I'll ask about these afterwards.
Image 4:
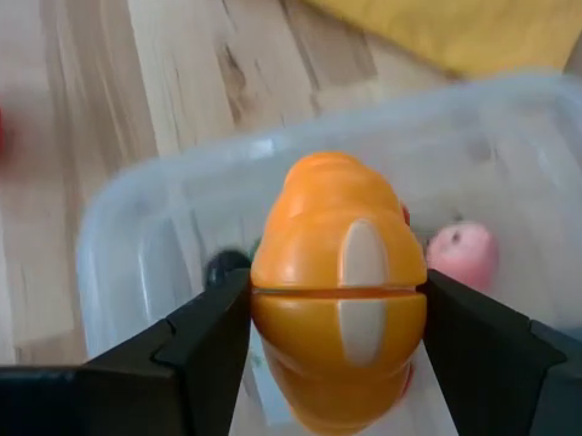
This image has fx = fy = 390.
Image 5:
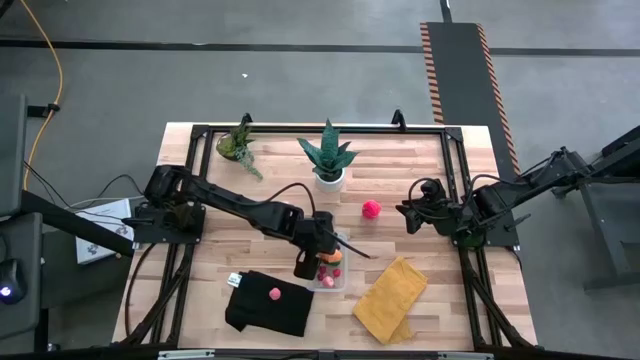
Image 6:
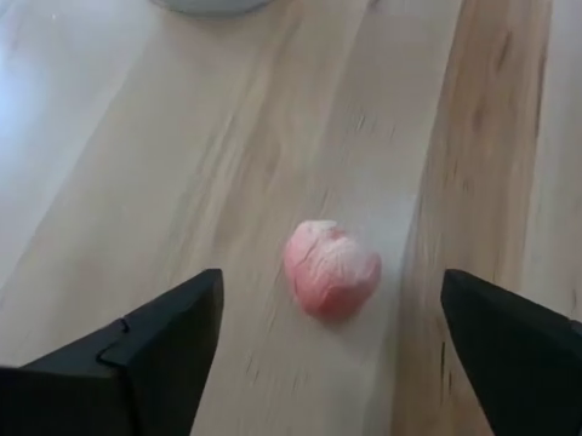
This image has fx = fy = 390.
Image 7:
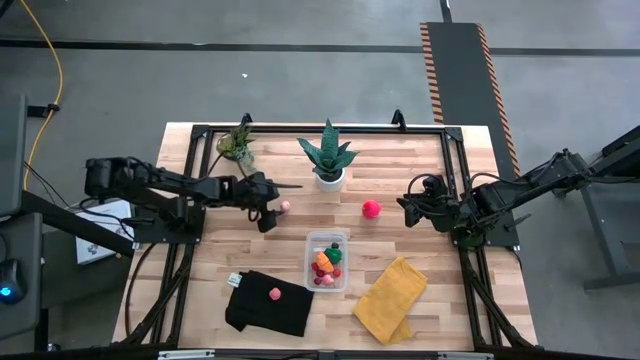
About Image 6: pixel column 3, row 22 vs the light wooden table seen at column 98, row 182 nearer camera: light wooden table seen at column 98, row 182
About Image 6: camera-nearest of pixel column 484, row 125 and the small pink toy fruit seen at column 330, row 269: small pink toy fruit seen at column 330, row 269
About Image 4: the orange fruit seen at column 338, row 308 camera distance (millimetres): 83
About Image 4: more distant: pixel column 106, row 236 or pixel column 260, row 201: pixel column 260, row 201
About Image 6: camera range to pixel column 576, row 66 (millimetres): 175
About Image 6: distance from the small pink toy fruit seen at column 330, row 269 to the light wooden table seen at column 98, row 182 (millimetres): 101
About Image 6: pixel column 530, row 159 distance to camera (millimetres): 158
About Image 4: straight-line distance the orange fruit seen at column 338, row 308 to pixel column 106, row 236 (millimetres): 76
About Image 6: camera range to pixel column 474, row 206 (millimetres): 151
